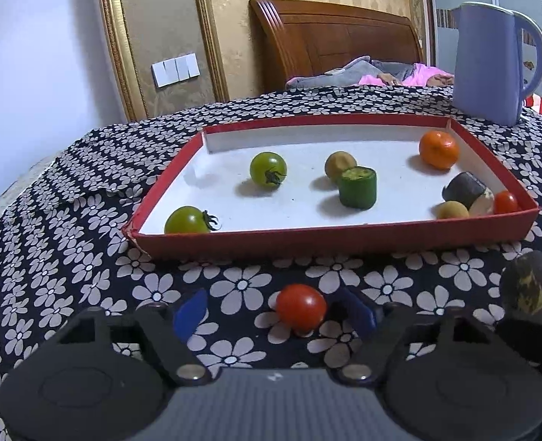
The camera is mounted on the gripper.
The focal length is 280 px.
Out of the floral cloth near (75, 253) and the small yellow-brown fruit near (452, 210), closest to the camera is the small yellow-brown fruit.
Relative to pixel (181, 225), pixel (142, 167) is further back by seven inches.
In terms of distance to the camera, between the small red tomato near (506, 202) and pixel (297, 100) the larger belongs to pixel (297, 100).
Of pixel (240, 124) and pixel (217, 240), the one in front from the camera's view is pixel (217, 240).
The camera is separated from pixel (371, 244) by seven inches.
